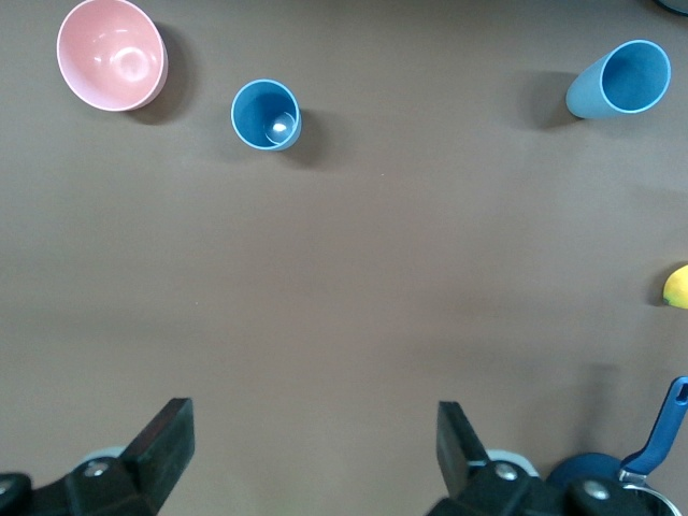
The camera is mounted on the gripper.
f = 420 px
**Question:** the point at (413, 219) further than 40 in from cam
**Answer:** nope

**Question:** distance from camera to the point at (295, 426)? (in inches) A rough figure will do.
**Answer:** Close to 26 in.

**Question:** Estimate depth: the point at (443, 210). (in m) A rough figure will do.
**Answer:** Maybe 0.60 m.

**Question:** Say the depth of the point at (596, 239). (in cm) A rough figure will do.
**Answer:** Approximately 60 cm.

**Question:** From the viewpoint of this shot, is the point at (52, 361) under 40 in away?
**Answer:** yep

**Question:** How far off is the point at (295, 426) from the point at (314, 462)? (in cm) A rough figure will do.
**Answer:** About 7 cm, straight-line.

